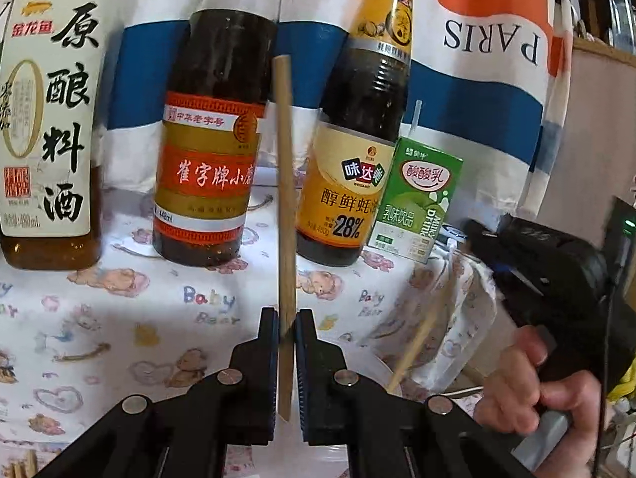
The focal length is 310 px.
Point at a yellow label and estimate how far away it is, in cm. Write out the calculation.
Position in the image: (349, 164)
Endpoints: (325, 243), (357, 132)
Span in pixels = √((357 − 325)² + (243 − 132)²) = 116 px
Actual span ≈ 8.0 cm
Distance = focal length × actual span ÷ span in pixels = 310 × 8.0 ÷ 116 = 21.4 cm
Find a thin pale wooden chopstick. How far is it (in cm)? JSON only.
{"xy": [282, 85], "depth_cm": 12.2}
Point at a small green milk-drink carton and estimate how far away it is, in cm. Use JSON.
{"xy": [415, 200], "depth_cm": 25.9}
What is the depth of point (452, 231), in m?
0.338
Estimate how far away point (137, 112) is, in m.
0.158
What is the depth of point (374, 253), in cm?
26.4
